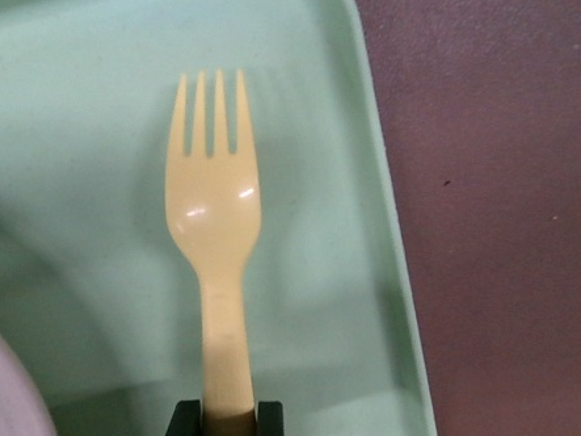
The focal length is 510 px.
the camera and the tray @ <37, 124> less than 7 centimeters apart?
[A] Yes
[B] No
[B] No
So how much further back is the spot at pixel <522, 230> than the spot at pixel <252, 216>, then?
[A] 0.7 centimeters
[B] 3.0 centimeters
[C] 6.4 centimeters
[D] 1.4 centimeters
[B] 3.0 centimeters
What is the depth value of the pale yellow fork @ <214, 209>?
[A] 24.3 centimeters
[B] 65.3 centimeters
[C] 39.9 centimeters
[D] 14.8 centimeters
[D] 14.8 centimeters
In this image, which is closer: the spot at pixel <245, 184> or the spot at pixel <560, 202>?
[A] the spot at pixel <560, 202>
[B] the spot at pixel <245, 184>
[B] the spot at pixel <245, 184>
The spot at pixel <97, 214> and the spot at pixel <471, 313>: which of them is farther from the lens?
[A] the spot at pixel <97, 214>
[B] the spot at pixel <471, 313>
[B] the spot at pixel <471, 313>
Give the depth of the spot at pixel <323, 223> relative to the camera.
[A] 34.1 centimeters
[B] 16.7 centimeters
[B] 16.7 centimeters
